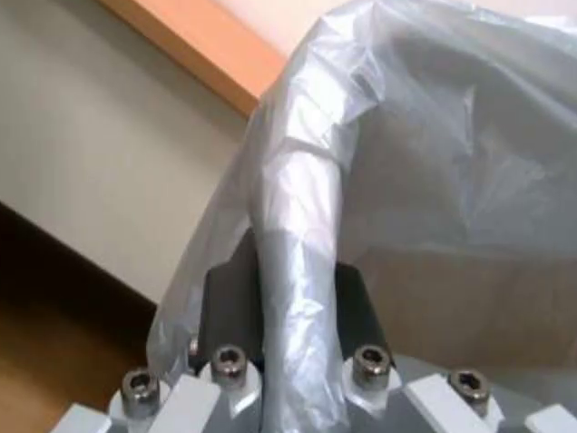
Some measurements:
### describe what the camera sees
A gripper with black fingers and exposed bolts pinches the rim of a thin, translucent greyish plastic bag, with a pale panel and an orange-brown wooden edge behind it.

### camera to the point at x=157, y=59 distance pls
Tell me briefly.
Roughly 303 millimetres.

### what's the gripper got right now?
It's holding the bunched edge of a translucent plastic bag between its black fingers.

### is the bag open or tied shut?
Open

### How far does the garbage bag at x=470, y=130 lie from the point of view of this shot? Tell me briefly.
The depth is 166 millimetres.

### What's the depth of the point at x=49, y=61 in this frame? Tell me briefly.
Looks like 298 millimetres.

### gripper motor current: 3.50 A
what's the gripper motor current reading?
3.50 A

